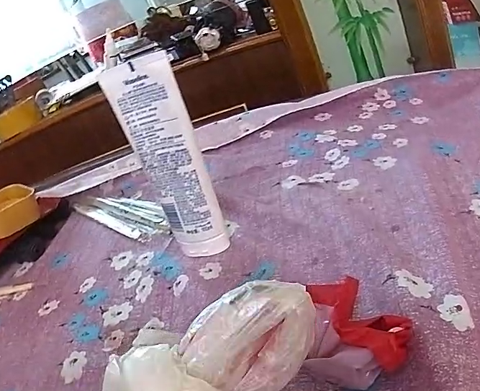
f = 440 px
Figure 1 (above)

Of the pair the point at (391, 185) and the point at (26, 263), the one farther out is the point at (26, 263).
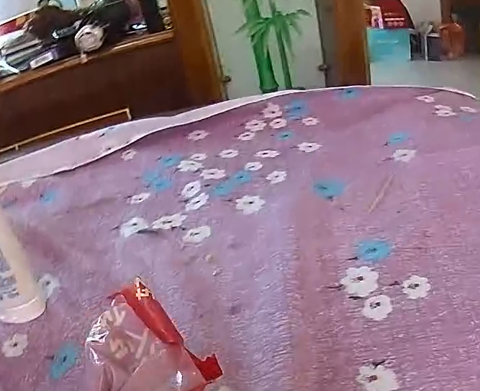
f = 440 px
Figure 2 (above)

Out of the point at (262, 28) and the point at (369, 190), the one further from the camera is the point at (262, 28).
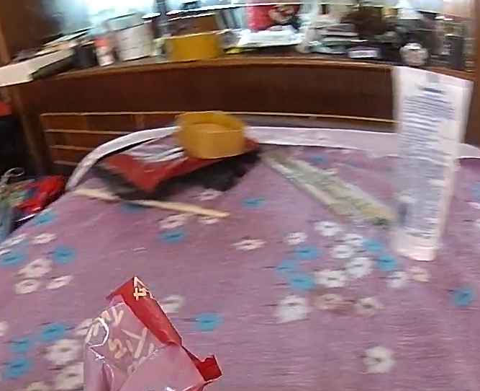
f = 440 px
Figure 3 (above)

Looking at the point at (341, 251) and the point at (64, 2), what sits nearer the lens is the point at (341, 251).
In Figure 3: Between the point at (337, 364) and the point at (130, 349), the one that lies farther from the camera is the point at (337, 364).
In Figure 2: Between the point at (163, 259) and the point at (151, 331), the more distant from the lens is the point at (163, 259).
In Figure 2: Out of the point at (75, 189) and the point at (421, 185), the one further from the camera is the point at (75, 189).
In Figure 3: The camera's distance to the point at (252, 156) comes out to 0.58m.
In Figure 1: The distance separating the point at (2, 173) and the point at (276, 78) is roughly 0.60m.
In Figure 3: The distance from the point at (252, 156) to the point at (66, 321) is 0.34m.
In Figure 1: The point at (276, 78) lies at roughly 0.77m from the camera.
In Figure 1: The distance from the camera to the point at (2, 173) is 0.87m.
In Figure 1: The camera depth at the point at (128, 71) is 0.30m.
